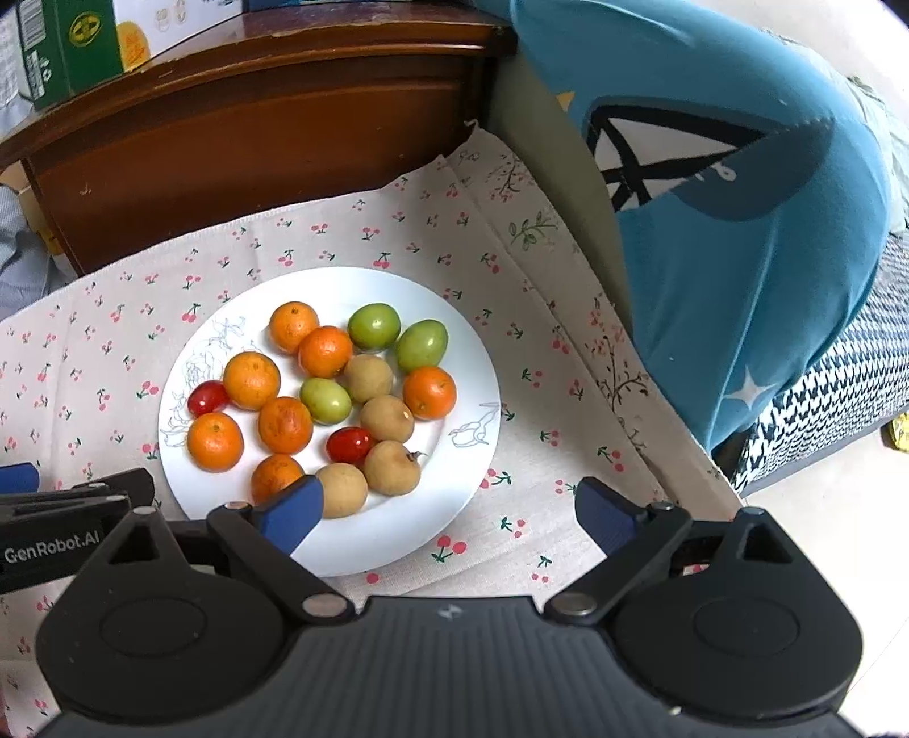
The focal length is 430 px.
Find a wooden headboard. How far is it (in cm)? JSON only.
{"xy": [272, 108], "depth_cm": 27.3}
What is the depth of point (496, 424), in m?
0.23
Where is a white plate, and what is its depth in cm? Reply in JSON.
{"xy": [390, 529], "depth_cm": 19.9}
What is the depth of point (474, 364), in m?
0.26
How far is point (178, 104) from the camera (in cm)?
23.6
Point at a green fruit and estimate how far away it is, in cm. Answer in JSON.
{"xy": [374, 326], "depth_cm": 24.5}
